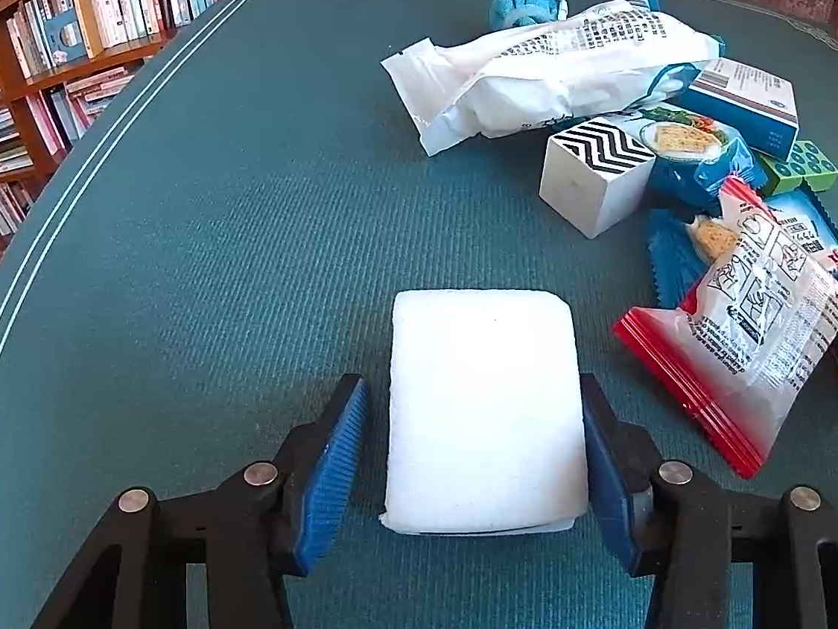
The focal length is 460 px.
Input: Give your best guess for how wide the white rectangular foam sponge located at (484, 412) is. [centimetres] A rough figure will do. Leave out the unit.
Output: 4
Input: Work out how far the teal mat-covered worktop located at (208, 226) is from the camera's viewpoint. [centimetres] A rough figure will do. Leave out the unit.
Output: 17
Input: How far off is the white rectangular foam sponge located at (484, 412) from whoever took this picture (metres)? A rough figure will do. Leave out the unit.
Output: 0.10
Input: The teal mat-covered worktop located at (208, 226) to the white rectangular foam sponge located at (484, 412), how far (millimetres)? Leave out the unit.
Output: 142
